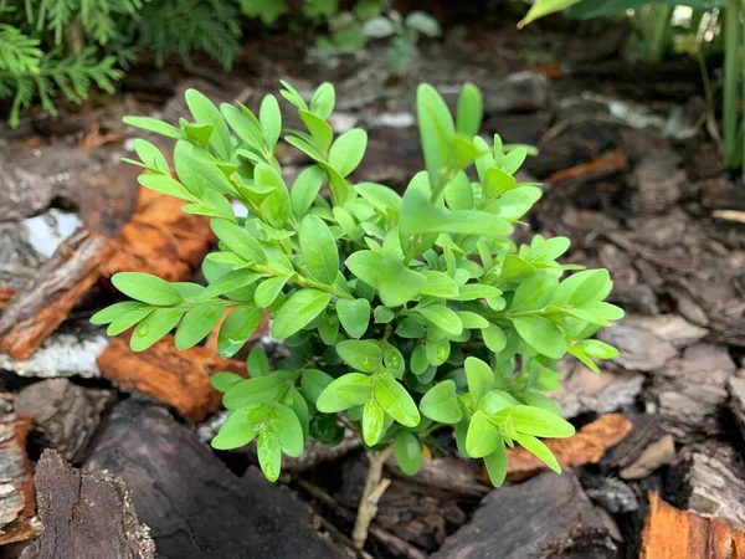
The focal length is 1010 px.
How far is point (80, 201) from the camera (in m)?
0.503
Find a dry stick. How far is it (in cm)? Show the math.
Pixel: (370, 496)
Edges: (358, 548), (389, 446)
Size in pixels = √((389 − 358)² + (548 − 446)²) = 107 px
Physical size ≈ 4.3 cm
Depth = focal length × physical size / size in pixels = 1010 × 4.3 / 107 = 40.6 cm
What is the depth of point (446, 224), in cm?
27.5
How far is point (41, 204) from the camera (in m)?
0.495
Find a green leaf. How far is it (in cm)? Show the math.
Pixel: (433, 129)
Edges: (428, 85), (438, 181)
Size in pixels = √((438 − 428)² + (181 − 85)²) = 97 px
Physical size ≈ 2.6 cm
Depth = focal length × physical size / size in pixels = 1010 × 2.6 / 97 = 27.1 cm
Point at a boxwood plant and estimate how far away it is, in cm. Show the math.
Pixel: (368, 283)
Edges: (129, 160), (595, 369)
Size in pixels = √((595 − 129)² + (369 − 160)²) = 511 px
Physical size ≈ 16.8 cm
Depth = focal length × physical size / size in pixels = 1010 × 16.8 / 511 = 33.2 cm
